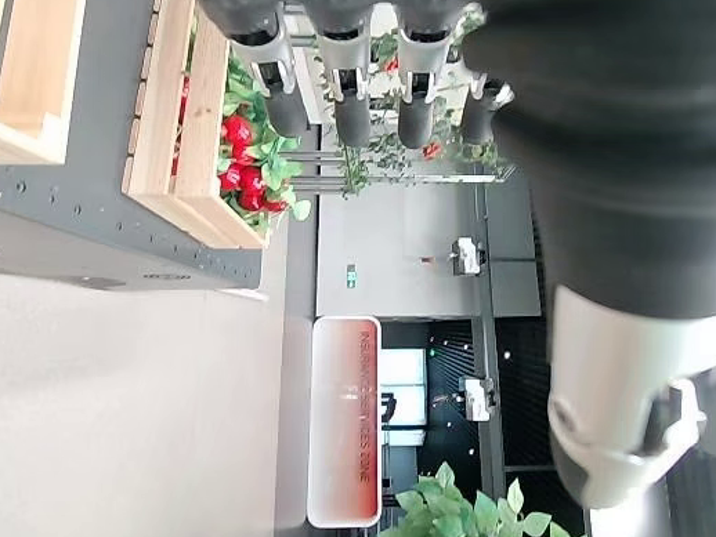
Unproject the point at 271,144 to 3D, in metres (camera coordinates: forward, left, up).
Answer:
(0.843, 0.161, 0.236)

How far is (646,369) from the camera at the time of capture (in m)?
0.07

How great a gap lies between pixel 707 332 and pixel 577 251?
2.5 centimetres

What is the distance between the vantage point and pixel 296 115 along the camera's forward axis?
0.672 feet

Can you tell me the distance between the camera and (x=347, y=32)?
0.12 m

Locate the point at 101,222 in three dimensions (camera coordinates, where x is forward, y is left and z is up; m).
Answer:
(0.603, 0.331, 0.060)

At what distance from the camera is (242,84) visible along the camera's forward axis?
789 mm

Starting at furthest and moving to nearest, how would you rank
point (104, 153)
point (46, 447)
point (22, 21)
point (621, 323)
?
1. point (46, 447)
2. point (104, 153)
3. point (22, 21)
4. point (621, 323)

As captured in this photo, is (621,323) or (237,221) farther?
(237,221)

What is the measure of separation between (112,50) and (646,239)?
74.3 cm

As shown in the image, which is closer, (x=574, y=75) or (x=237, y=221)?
(x=574, y=75)

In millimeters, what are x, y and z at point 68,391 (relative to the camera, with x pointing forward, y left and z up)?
(1138, 702, -301)

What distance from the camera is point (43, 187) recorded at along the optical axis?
1.655ft

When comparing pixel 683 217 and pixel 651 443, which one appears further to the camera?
pixel 651 443

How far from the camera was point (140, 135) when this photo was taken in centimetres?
68.9

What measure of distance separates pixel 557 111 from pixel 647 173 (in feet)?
0.05

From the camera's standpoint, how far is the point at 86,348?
47.44 inches

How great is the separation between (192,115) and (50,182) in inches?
10.20

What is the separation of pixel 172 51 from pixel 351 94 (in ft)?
2.30

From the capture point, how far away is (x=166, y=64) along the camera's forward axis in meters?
0.72

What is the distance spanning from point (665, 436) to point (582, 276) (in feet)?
0.14

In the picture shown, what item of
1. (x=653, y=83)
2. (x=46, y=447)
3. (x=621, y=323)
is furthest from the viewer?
(x=46, y=447)

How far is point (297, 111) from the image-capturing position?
7.93 inches
